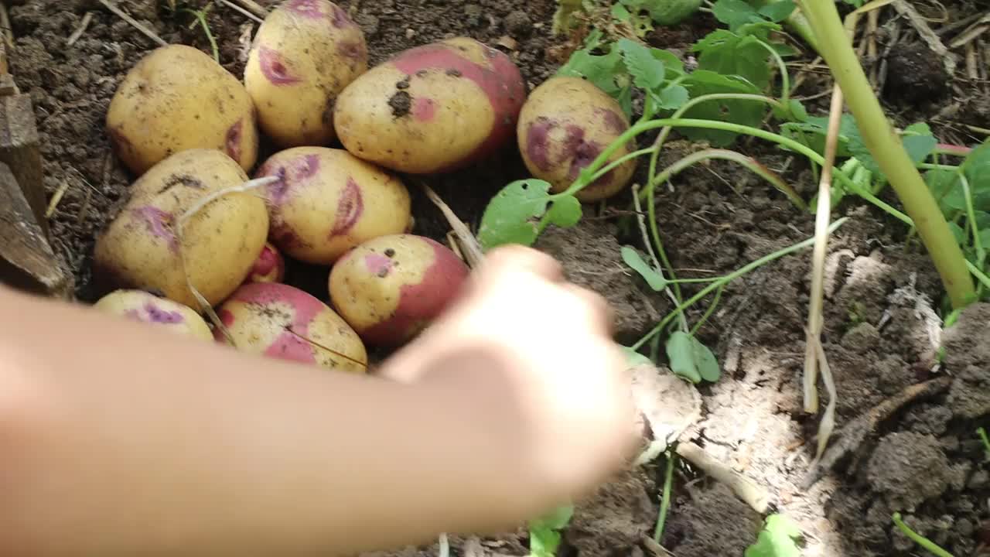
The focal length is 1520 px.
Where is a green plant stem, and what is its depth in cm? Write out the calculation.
Pixel: (731, 278)
Endpoints: (632, 346), (848, 217)
Size in pixels = sqrt((848 - 632)^2 + (346 - 217)^2) = 252 px
True size: about 11.2 cm
Distance from the camera = focal length * true size / size in pixels = 1520 * 11.2 / 252 = 67.6 cm
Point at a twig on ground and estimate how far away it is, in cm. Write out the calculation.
Pixel: (822, 254)
Endpoints: (807, 411), (837, 84)
Size in pixels = sqrt((837 - 807)^2 + (411 - 84)^2) = 328 px
True size: about 14.4 cm
Distance from the camera = focal length * true size / size in pixels = 1520 * 14.4 / 328 = 66.7 cm
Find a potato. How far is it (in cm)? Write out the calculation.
Pixel: (433, 107)
Endpoints: (338, 131), (524, 85)
Size in pixels = sqrt((524 - 338)^2 + (131 - 85)^2) = 192 px
True size: about 9.2 cm
Distance from the camera = focal length * true size / size in pixels = 1520 * 9.2 / 192 = 72.8 cm
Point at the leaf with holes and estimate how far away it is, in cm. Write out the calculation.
Pixel: (515, 214)
Endpoints: (483, 247), (545, 182)
Size in pixels = sqrt((545 - 483)^2 + (247 - 182)^2) = 90 px
True size: about 4.1 cm
Distance from the camera = focal length * true size / size in pixels = 1520 * 4.1 / 90 = 69.2 cm
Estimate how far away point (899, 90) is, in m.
0.760
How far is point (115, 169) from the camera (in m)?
0.730
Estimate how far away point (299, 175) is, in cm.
71.5
